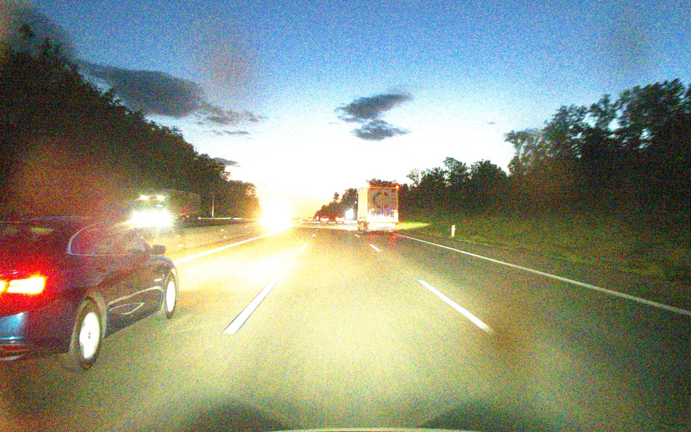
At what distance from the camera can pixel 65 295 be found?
5005mm

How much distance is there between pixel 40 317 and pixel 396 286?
8.93 m

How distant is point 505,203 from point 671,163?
68.5ft

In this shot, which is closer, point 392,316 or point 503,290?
point 392,316

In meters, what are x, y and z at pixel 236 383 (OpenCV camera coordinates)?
(-1.08, 1.54, 5.48)

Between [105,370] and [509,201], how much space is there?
175 feet

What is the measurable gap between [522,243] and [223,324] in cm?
2800

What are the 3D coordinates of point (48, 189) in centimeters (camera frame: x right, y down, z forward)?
(-3591, -264, 6891)

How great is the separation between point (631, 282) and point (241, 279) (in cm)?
965

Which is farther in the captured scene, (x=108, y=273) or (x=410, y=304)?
(x=410, y=304)

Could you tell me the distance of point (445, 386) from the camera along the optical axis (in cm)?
540

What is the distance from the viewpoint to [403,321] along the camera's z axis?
8689 millimetres

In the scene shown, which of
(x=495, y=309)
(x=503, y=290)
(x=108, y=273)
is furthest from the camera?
(x=503, y=290)

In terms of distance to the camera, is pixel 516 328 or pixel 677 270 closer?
pixel 516 328

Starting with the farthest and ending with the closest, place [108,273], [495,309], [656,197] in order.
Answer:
[656,197] → [495,309] → [108,273]

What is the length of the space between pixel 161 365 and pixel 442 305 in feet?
18.5

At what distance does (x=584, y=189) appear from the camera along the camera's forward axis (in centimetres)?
4104

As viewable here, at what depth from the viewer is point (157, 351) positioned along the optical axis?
6.52 m

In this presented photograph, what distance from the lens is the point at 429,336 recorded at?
7.61 meters

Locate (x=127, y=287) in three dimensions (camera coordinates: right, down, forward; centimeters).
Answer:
(-254, 81, 661)

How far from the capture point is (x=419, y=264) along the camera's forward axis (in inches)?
758

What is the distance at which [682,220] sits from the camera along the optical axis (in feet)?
81.9

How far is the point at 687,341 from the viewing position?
24.7 feet
